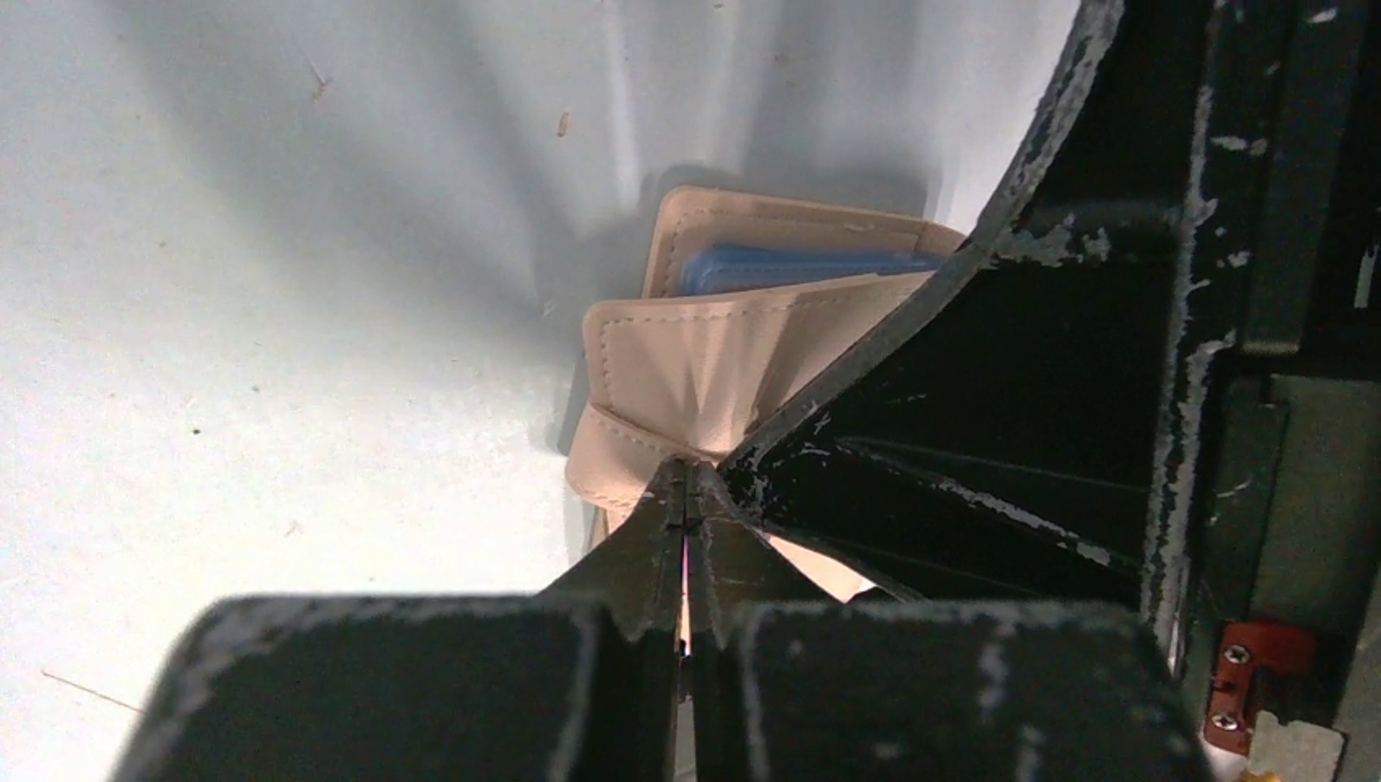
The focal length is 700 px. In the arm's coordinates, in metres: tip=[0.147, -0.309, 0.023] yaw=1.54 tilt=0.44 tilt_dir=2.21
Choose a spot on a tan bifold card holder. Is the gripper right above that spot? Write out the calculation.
Tan bifold card holder: pixel (697, 359)
Spot straight below the gripper: (664, 437)
Error right in the picture ≈ 0.003 m
Error up in the picture ≈ 0.029 m
Picture right, in the arm's axes = (cos(yaw), sin(yaw)) = (cos(1.54), sin(1.54)) = (0.031, 1.000)
Picture up, in the arm's axes = (-sin(yaw), cos(yaw)) = (-1.000, 0.031)
Move = error right × picture right + error up × picture up = 0.003 × (0.031, 1.000) + 0.029 × (-1.000, 0.031) = (-0.029, 0.004) m
Goal = tip + move = (0.147, -0.309) + (-0.029, 0.004) = (0.118, -0.305) m
Distance to move = √((-0.029)² + 0.004²) = 0.029 m
Lined up (within 0.02 m)? 0.029 ≥ 0.02, so no
